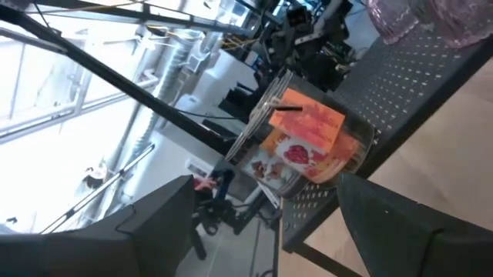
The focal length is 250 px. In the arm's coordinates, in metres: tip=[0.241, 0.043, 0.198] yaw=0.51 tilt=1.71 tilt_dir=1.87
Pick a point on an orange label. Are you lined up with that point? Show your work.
Orange label: at (313, 124)
Where the gripper would land, going straight down: below the picture
Error right in the picture ≈ 0.043 m
Error up in the picture ≈ 0.091 m
Picture right, in the arm's axes = (cos(yaw), sin(yaw)) = (cos(0.51), sin(0.51)) = (0.873, 0.488)
Picture up, in the arm's axes = (-sin(yaw), cos(yaw)) = (-0.488, 0.873)
Move = error right × picture right + error up × picture up = 0.043 × (0.873, 0.488) + 0.091 × (-0.488, 0.873) = (-0.007, 0.100) m
Goal = tip + move = (0.241, 0.043) + (-0.007, 0.100) = (0.234, 0.143) m
Length of the move = √((-0.007)² + 0.100²) = 0.100 m
Lined up (within 0.02 m)? 0.100 ≥ 0.02, so no
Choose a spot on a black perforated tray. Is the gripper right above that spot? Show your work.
Black perforated tray: at (410, 73)
Where the gripper would land, going straight down: below the picture
Error right in the picture ≈ 0.132 m
Error up in the picture ≈ 0.119 m
Picture right, in the arm's axes = (cos(yaw), sin(yaw)) = (cos(0.51), sin(0.51)) = (0.873, 0.488)
Picture up, in the arm's axes = (-sin(yaw), cos(yaw)) = (-0.488, 0.873)
Move = error right × picture right + error up × picture up = 0.132 × (0.873, 0.488) + 0.119 × (-0.488, 0.873) = (0.057, 0.168) m
Goal = tip + move = (0.241, 0.043) + (0.057, 0.168) = (0.298, 0.211) m
Length of the move = √(0.057² + 0.168²) = 0.177 m
Lined up (within 0.02 m)? 0.177 ≥ 0.02, so no
